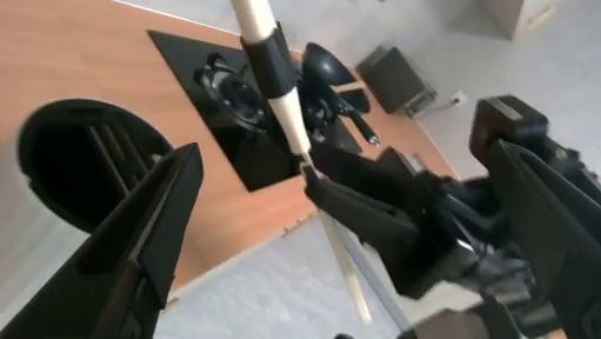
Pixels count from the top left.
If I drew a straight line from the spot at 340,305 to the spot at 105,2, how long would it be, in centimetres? 179.2 cm.
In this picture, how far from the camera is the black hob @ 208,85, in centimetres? 83.2 cm.
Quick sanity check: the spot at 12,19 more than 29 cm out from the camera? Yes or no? Yes.
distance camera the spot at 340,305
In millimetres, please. 2072 mm.
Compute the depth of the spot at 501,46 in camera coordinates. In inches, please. 69.4 in.
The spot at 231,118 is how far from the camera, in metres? 0.846 m.
